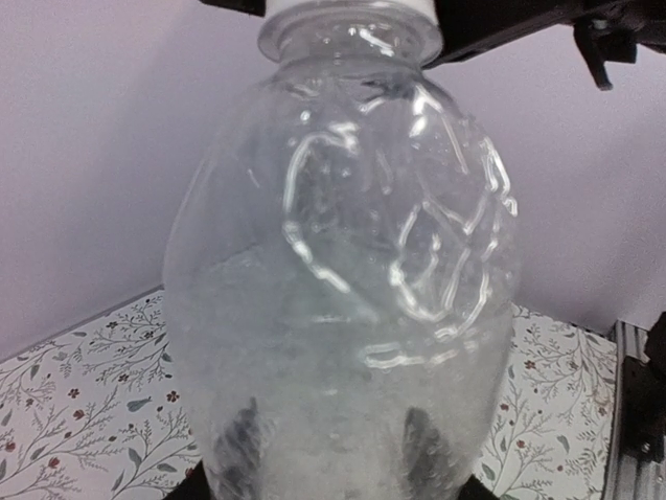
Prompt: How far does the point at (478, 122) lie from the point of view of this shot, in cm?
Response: Maybe 57.4 centimetres.

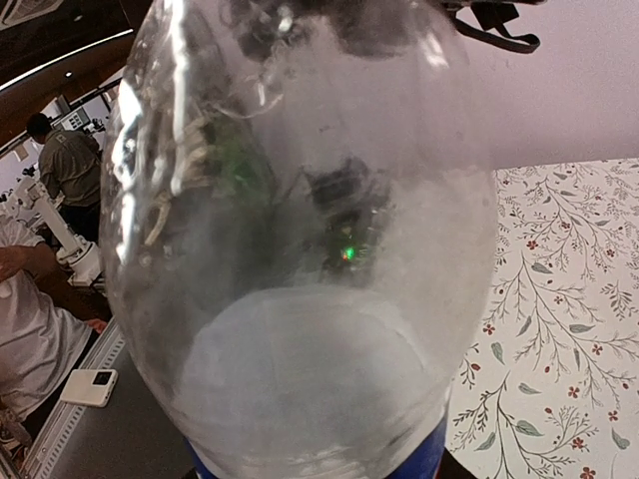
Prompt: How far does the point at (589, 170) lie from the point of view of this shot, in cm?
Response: Maybe 51.1 centimetres.

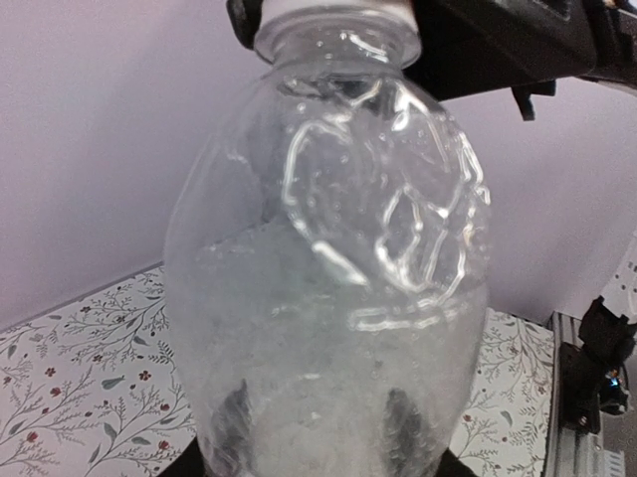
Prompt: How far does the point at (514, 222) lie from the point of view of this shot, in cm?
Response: Maybe 56.4 centimetres.

